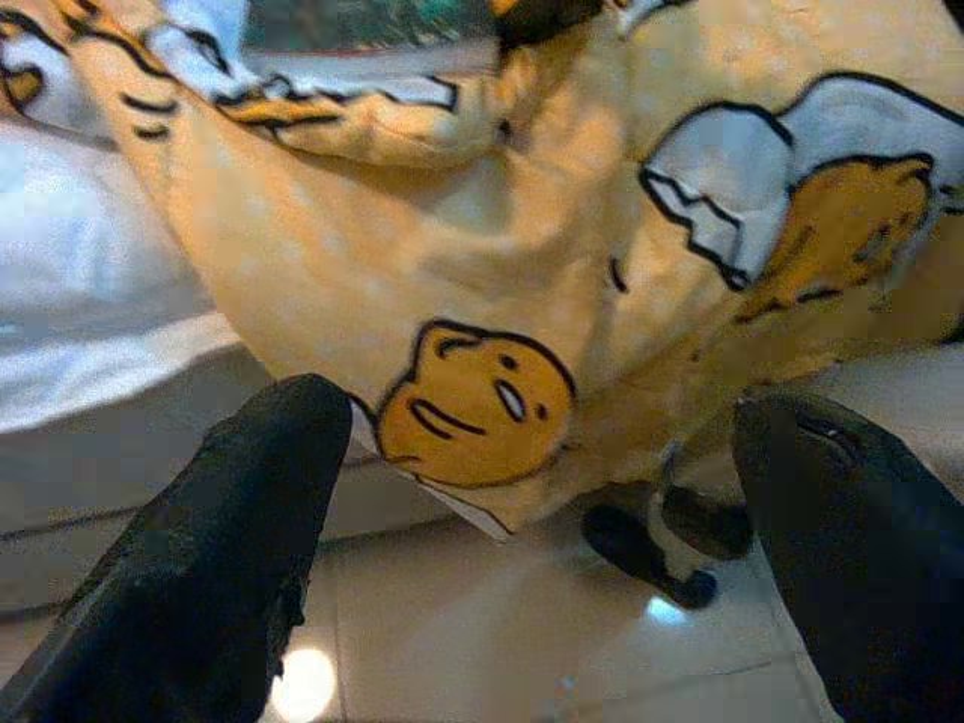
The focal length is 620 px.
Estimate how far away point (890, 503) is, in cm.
7.0
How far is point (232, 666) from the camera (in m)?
0.06
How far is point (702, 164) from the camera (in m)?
0.39
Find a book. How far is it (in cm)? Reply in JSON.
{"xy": [336, 38], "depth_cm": 33.2}
